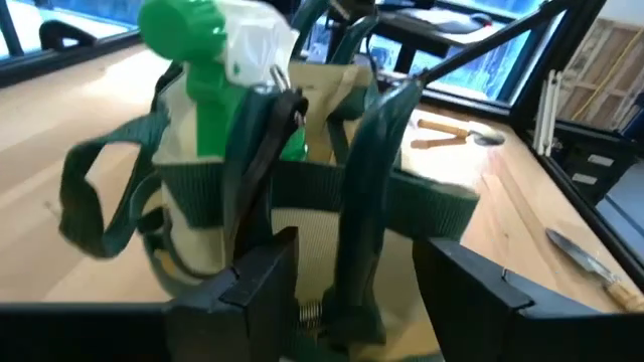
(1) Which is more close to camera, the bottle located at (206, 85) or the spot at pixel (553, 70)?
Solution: bottle located at (206, 85)
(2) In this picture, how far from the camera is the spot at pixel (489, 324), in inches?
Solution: 2.5
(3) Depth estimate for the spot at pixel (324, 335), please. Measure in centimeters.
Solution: 10.4
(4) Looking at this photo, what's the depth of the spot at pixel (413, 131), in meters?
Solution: 0.515
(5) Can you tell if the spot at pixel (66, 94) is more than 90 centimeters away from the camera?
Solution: no
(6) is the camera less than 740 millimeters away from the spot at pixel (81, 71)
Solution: yes
